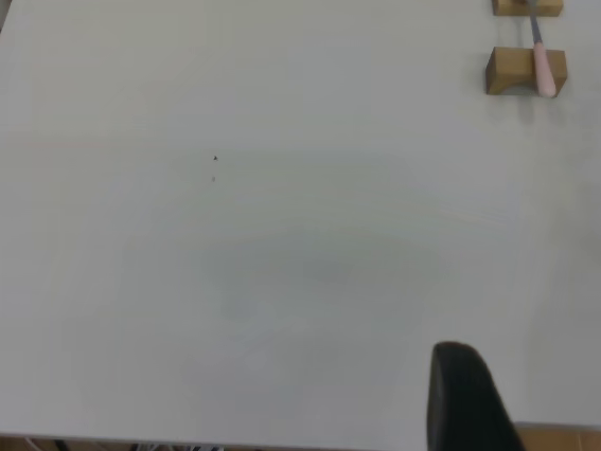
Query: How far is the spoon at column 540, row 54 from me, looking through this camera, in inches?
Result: The camera is 21.6in from the spoon at column 540, row 54.
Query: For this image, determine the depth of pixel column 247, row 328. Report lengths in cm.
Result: Depth: 48.9cm.
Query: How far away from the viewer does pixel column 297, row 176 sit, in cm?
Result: Roughly 54.8cm from the viewpoint.
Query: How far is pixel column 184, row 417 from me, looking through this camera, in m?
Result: 0.461m.
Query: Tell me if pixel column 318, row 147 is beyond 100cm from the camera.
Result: no
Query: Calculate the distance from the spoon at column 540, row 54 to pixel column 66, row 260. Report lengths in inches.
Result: The distance is about 16.7in.
